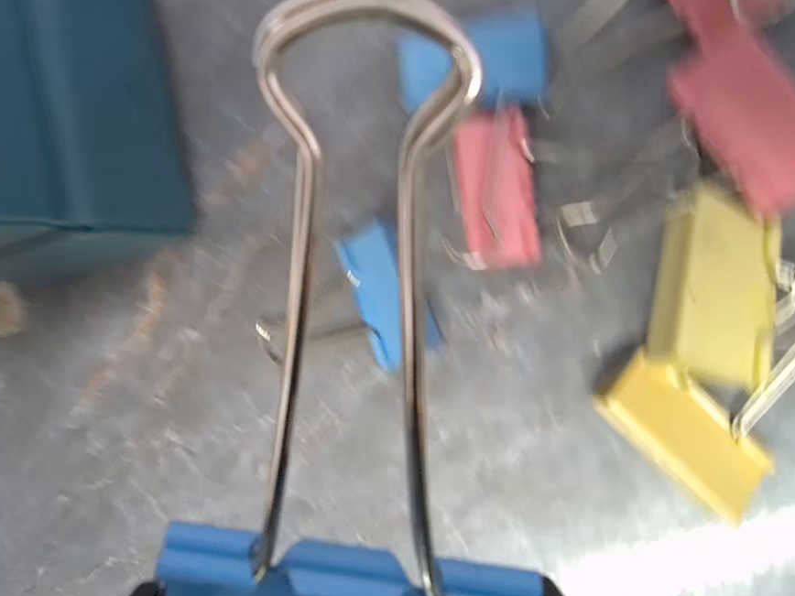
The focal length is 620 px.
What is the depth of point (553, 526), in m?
0.233
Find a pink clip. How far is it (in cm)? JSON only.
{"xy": [765, 130], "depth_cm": 19.1}
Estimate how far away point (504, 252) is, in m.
0.224
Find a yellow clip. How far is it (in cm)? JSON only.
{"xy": [655, 405], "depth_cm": 20.5}
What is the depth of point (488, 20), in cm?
24.0
